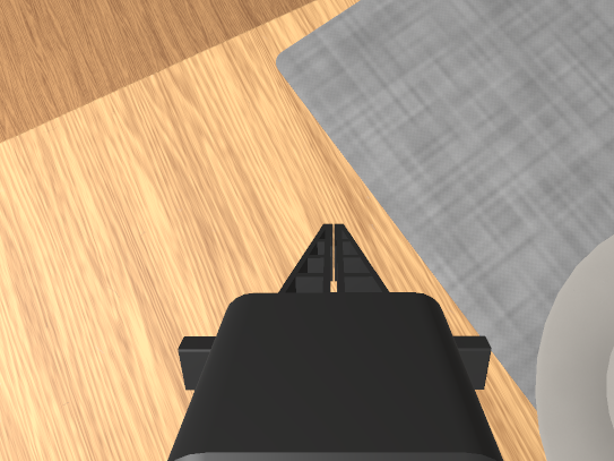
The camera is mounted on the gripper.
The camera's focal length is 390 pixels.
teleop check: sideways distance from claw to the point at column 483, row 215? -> Right by 3.4 in
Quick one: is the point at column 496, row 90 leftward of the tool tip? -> No
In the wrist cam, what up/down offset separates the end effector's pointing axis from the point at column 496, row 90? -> Up by 2.4 in
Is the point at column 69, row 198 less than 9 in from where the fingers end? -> Yes
